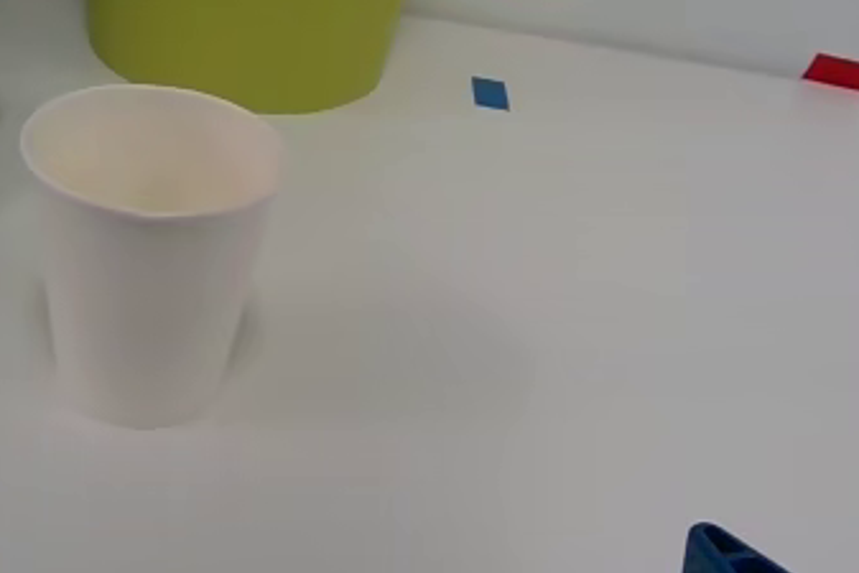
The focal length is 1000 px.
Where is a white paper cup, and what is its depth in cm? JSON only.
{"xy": [151, 230], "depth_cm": 24.7}
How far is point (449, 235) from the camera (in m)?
0.418
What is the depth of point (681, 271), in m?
0.424
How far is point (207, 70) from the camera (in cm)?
46.7
